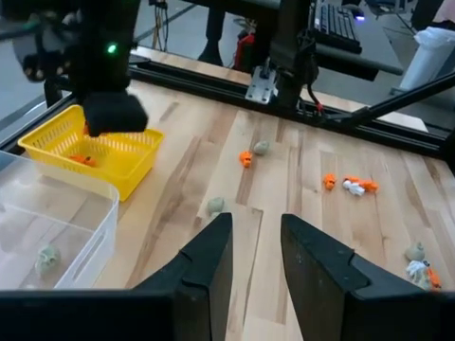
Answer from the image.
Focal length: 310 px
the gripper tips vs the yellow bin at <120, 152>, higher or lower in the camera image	lower
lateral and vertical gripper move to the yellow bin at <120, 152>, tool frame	0.179 m left, then 0.074 m down
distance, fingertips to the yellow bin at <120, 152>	0.405 m
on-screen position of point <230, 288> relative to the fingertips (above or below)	below
